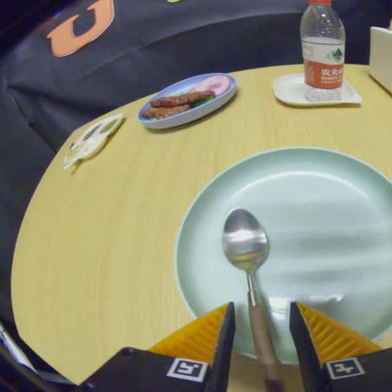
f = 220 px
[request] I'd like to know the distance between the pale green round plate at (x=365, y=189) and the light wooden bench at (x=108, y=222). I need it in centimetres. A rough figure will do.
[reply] Around 31 cm, point to point.
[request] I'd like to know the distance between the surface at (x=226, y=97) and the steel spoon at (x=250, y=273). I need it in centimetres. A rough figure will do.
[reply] Around 33 cm, point to point.
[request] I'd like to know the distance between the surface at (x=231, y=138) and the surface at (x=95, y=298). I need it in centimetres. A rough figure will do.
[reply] Around 30 cm, point to point.
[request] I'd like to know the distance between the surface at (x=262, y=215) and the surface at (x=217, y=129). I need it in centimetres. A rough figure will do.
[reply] Around 19 cm, point to point.
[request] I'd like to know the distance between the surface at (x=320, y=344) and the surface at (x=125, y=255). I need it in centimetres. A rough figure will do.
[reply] Around 22 cm, point to point.
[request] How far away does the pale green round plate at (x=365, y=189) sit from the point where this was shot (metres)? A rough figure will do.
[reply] Roughly 0.16 m.
